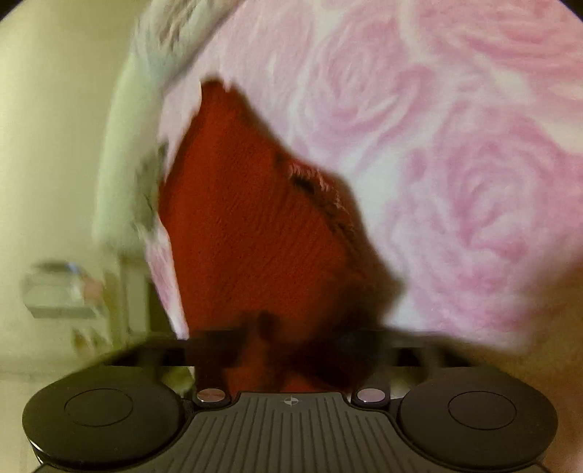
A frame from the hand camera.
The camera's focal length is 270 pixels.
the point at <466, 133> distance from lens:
0.091 metres
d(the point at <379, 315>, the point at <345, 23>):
0.193 metres
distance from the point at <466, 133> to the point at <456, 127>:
0.006 metres
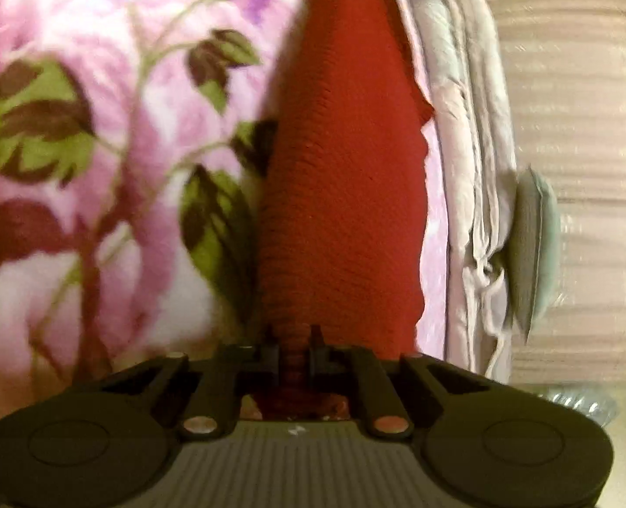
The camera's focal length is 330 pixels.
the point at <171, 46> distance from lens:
0.133 metres
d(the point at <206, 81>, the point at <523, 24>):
1.998 metres
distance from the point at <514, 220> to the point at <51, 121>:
0.827 metres
